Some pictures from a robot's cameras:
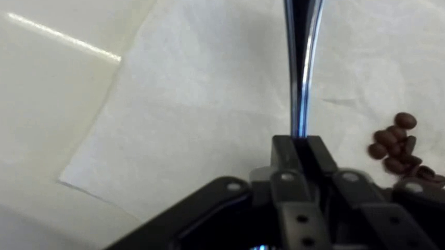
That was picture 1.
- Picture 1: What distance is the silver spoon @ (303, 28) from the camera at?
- Around 14.7 cm.
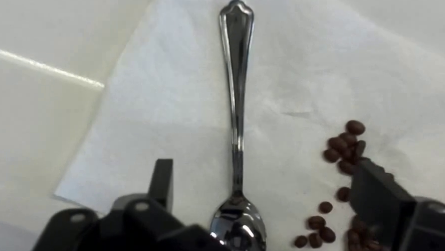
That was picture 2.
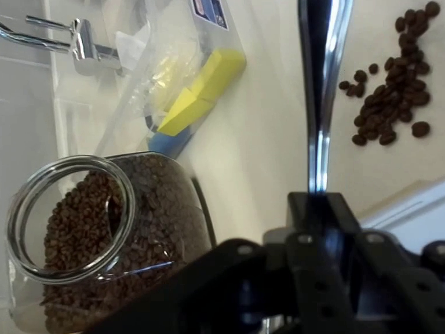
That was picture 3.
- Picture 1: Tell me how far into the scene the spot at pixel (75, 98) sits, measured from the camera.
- Depth: 21.0 cm.
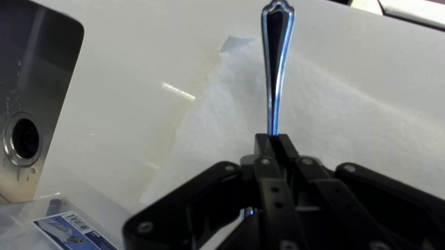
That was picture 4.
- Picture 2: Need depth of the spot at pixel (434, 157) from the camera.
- I'd say 23.4 cm.
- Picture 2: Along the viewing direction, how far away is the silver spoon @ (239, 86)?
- It's about 22.4 cm away.
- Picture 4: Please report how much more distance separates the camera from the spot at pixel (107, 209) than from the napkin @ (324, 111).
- 6.9 cm behind.
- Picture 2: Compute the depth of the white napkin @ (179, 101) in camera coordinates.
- 22.5 cm or so.
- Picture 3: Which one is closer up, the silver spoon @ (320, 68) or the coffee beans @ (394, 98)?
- The silver spoon is nearer the lens.
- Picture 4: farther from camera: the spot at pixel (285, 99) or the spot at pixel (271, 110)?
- Looks like the spot at pixel (285, 99).
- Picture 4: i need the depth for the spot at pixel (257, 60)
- Approximately 21.0 cm.
